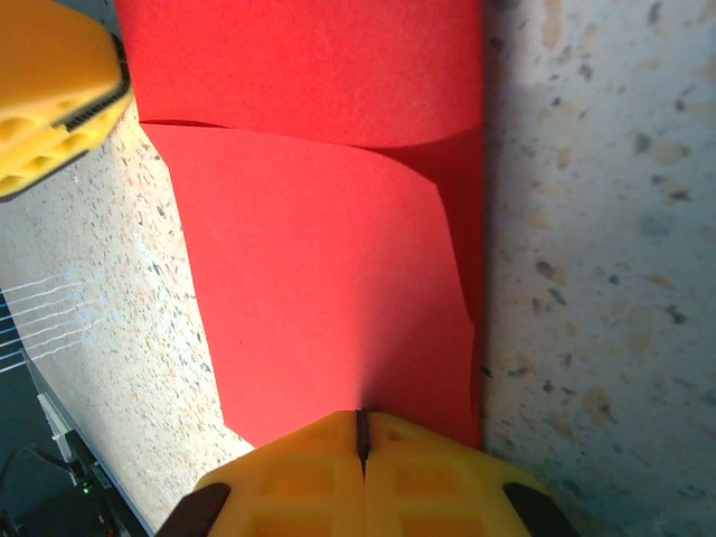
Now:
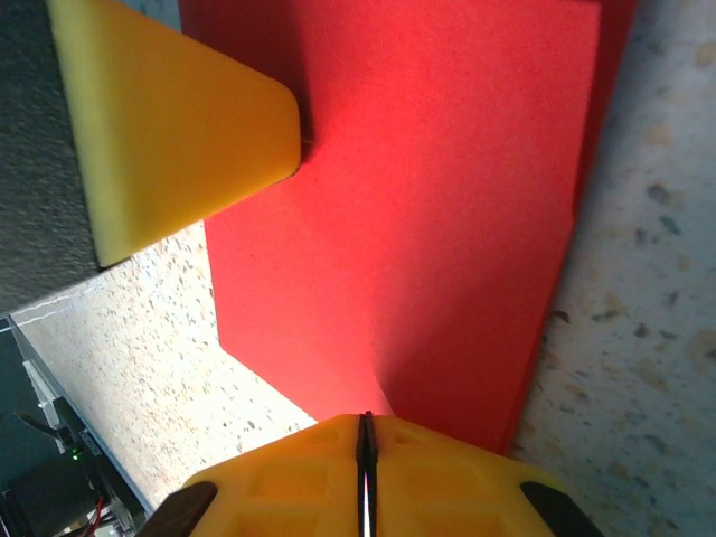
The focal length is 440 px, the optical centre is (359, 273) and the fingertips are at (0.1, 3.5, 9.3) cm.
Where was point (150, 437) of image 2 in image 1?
[154, 471]
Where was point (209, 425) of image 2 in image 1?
[205, 461]
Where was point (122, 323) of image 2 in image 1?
[124, 362]
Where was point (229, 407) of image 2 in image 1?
[221, 444]
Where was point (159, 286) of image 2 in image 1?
[154, 329]
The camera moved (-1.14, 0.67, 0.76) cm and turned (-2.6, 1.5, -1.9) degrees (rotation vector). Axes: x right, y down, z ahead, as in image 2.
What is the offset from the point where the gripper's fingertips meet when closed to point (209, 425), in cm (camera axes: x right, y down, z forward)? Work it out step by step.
Same point in image 1: (205, 461)
Lens distortion: small
Without the rotation = (205, 461) rotated by (2.6, -1.5, 1.9) degrees = (189, 434)
Parallax in x = 189 - 209 = -20 px
Pixels from centre = 189 - 359 = -170 px
Depth = (focal length * move right - pixels from centre * move ahead) / parallax = (440 * (-1.14) - (-170) * 0.76) / (-20) = (-501.6 - (-129.2)) / (-20) = -372.4 / (-20) = 18.6 cm
Right of the camera = (x - centre x) * depth / focal length = (209 - 359) * 18.6 / 440 = -6.3 cm
Down from the camera = (y - centre y) * depth / focal length = (425 - 273) * 18.6 / 440 = 6.4 cm
From the fingertips = (right, down, depth) - fingertips = (-6.3, 6.4, 18.6) - (0.1, 3.5, 9.3) = (-6.4, 2.9, 9.3) cm
If I closed now, would that point be between the fingertips? no
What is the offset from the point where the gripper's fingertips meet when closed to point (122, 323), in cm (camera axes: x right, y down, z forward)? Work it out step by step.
Same point in image 1: (124, 362)
Lens distortion: small
Without the rotation = (124, 362) rotated by (2.6, -1.5, 1.9) degrees = (108, 334)
Parallax in x = 108 - 122 = -14 px
Pixels from centre = 108 - 359 = -251 px
Depth = (focal length * move right - pixels from centre * move ahead) / parallax = (440 * (-1.14) - (-251) * 0.76) / (-14) = (-501.6 - (-190.76)) / (-14) = -310.84 / (-14) = 22.2 cm
Right of the camera ≈ -12.1 cm
Down from the camera ≈ 2.6 cm
From the fingertips = (right, down, depth) - fingertips = (-12.1, 2.6, 22.2) - (0.1, 3.5, 9.3) = (-12.2, -0.9, 12.9) cm
If I closed now, would that point be between the fingertips? no
